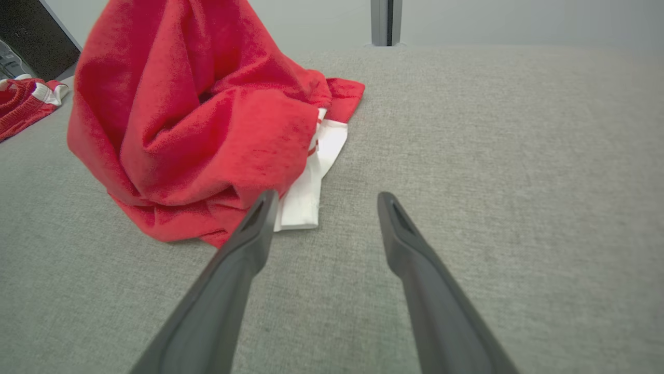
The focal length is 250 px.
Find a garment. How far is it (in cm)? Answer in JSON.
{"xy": [199, 105], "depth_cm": 13.5}
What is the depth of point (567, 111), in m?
0.18
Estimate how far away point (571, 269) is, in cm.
11.8
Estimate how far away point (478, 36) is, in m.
0.51
